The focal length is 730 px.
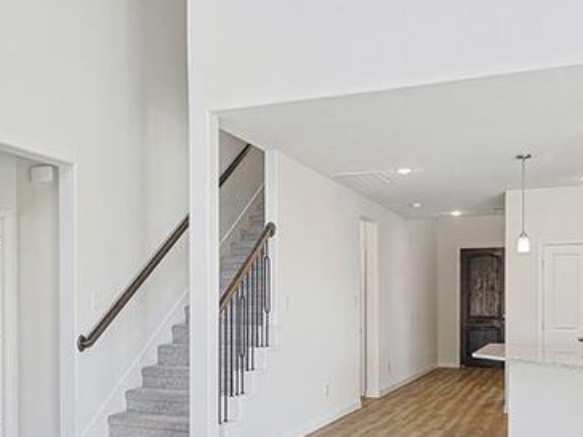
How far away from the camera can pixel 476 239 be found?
1396 centimetres

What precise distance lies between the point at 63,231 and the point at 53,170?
1.82ft

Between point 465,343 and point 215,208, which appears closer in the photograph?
point 215,208

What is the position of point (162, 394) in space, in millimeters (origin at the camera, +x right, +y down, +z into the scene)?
(-1107, 1506, 5995)

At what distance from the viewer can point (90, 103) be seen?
594 centimetres

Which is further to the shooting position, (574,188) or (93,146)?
(574,188)

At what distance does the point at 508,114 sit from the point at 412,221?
7183 mm

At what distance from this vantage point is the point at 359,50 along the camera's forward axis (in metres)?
4.65

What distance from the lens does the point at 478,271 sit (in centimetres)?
1407

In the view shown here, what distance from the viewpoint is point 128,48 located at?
21.6 feet

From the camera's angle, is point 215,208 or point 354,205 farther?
point 354,205

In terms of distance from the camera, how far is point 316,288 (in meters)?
7.36

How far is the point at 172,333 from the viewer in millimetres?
6752

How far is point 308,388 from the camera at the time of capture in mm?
7055

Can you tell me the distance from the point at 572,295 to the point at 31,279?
5706 mm

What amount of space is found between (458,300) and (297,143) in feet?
28.2

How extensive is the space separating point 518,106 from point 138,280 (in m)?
3.20

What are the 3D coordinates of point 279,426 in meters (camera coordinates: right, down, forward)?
(-0.11, 1.88, 6.36)

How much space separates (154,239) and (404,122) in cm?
257

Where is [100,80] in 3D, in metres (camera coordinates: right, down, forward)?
(-1.59, -1.12, 6.10)

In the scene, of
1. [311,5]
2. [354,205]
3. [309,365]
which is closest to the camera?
[311,5]

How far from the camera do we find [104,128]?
609 cm

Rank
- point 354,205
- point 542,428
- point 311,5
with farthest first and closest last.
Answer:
point 354,205, point 542,428, point 311,5
